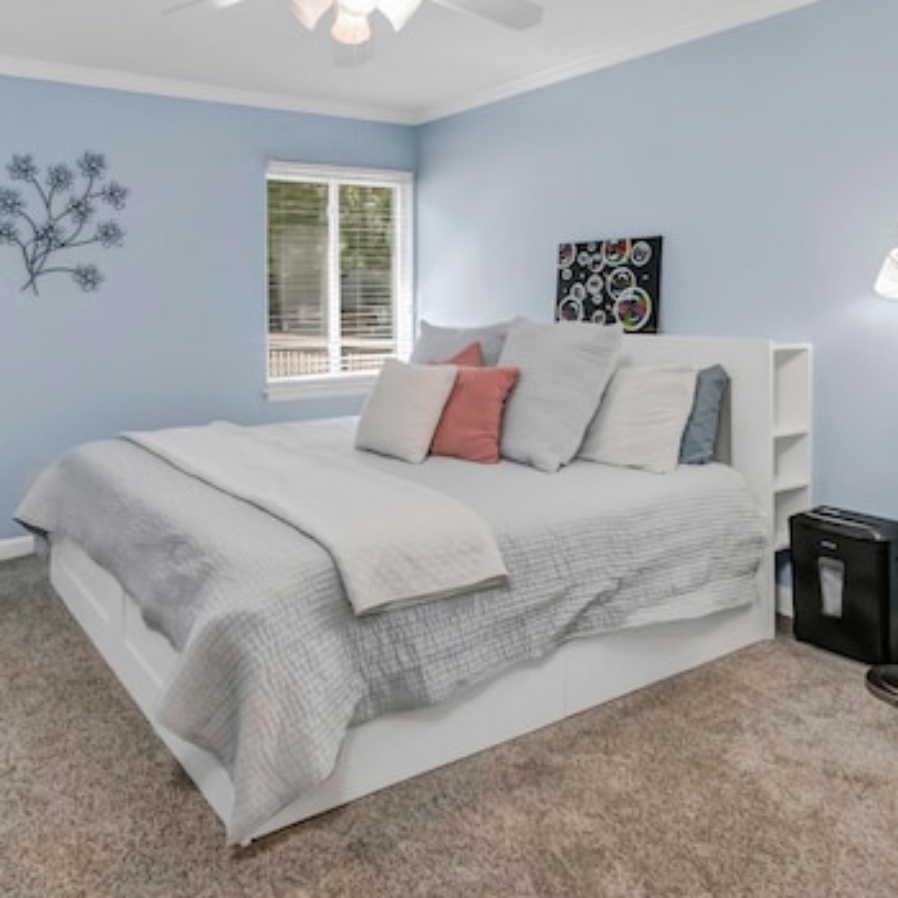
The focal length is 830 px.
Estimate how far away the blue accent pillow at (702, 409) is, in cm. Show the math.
Edges: (715, 364), (695, 466)
Actual size: about 39.3 cm
Size in the image = sqrt((715 - 695)^2 + (466 - 364)^2) = 104 px
Distance from the camera = focal length * actual size / size in the image = 830 * 39.3 / 104 = 313.6 cm
